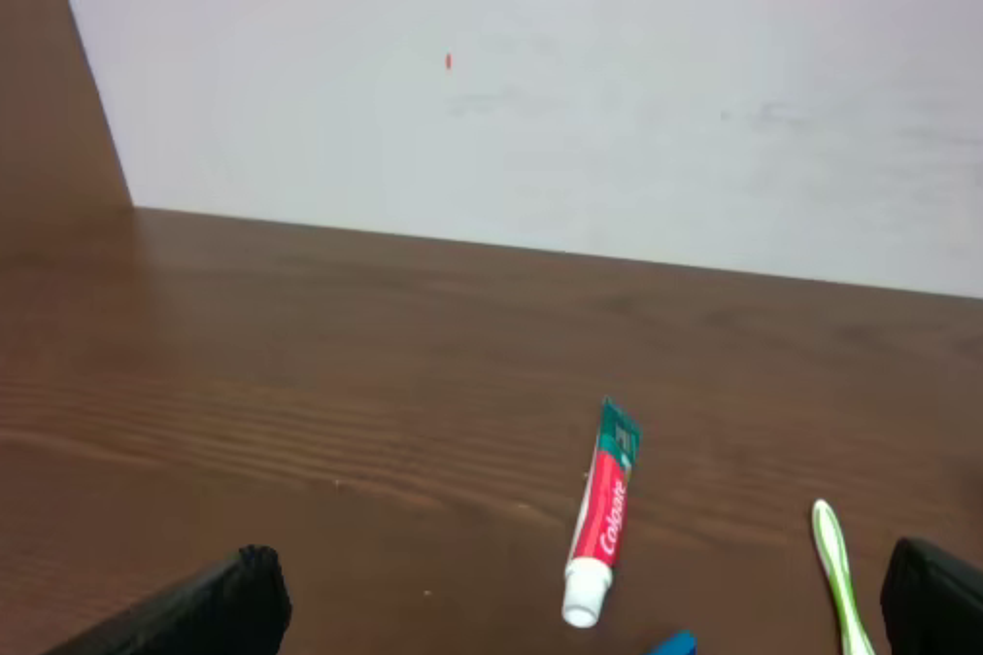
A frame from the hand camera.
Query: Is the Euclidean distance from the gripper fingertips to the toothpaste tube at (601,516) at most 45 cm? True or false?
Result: True
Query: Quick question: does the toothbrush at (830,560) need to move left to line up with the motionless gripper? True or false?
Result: True
